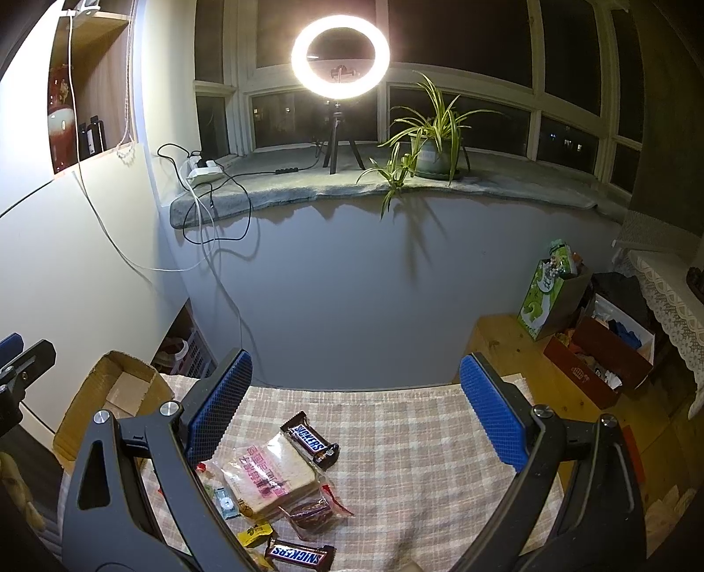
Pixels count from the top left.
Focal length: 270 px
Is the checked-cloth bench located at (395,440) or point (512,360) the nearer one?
The checked-cloth bench located at (395,440).
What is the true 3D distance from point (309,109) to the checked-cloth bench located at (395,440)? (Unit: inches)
53.4 inches.
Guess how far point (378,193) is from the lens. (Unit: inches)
23.8 inches.
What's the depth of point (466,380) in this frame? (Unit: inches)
4.1 inches.
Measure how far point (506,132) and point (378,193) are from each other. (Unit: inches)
44.8 inches.
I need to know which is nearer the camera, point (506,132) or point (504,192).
Point (504,192).
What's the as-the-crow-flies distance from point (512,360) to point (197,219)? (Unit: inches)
38.3 inches.
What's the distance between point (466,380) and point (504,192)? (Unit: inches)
25.9 inches.
